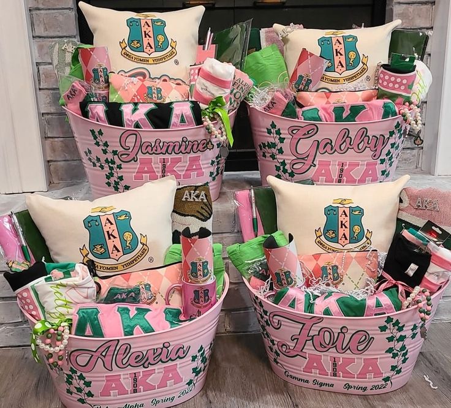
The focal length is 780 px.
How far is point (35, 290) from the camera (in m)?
1.800
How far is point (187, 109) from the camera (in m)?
2.041
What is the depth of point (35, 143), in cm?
235.5
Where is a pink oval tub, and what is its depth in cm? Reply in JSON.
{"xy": [342, 348], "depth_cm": 189.0}
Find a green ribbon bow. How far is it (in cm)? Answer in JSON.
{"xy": [221, 113], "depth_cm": 204.6}
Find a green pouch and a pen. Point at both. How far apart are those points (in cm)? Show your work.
Green pouch: pixel (252, 252), depth ≈ 198.7 cm
Pen: pixel (21, 237), depth ≈ 195.1 cm
Difference across the image ≈ 57.8 cm
Depth difference = 198.7 - 195.1 = 3.6 cm
Distance = √(difference across the image² + depth difference²) = √(57.8² + 3.6²) = 57.9 cm
